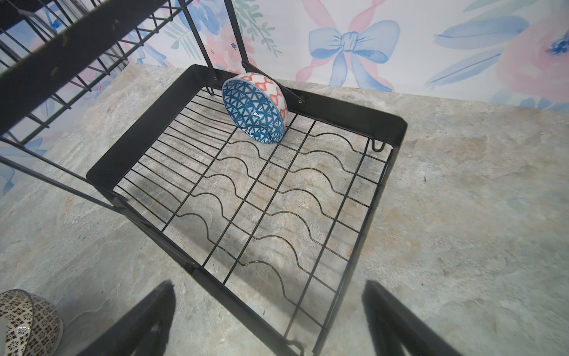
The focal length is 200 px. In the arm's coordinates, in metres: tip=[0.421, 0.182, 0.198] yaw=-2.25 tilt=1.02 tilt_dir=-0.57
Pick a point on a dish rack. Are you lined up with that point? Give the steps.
Dish rack: pixel (259, 214)
Spot straight below the gripper: (294, 300)
Offset right in the image ≈ -0.044 m
Offset up in the image ≈ 0.107 m
Image right, in the arm's axes = (cos(yaw), sin(yaw)) = (cos(-2.25), sin(-2.25)) = (-0.628, -0.778)
Image up, in the arm's axes = (-sin(yaw), cos(yaw)) = (0.778, -0.628)
Move = offset right × image right + offset up × image up = -0.044 × (-0.628, -0.778) + 0.107 × (0.778, -0.628) = (0.111, -0.033) m
New position = tip + move = (0.421, 0.182) + (0.111, -0.033) = (0.532, 0.149) m
Length of the move = √(0.111² + (-0.033)²) = 0.116 m
Lined up (within 0.02 m)? 0.116 ≥ 0.02, so no
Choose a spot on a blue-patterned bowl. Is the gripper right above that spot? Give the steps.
Blue-patterned bowl: pixel (253, 99)
Spot straight below the gripper: (294, 300)
Offset right in the image ≈ -0.046 m
Offset up in the image ≈ 0.288 m
Image right, in the arm's axes = (cos(yaw), sin(yaw)) = (cos(-2.25), sin(-2.25)) = (-0.628, -0.778)
Image up, in the arm's axes = (-sin(yaw), cos(yaw)) = (0.778, -0.628)
Move = offset right × image right + offset up × image up = -0.046 × (-0.628, -0.778) + 0.288 × (0.778, -0.628) = (0.253, -0.145) m
New position = tip + move = (0.421, 0.182) + (0.253, -0.145) = (0.674, 0.037) m
Length of the move = √(0.253² + (-0.145)²) = 0.292 m
Lined up (within 0.02 m)? 0.292 ≥ 0.02, so no
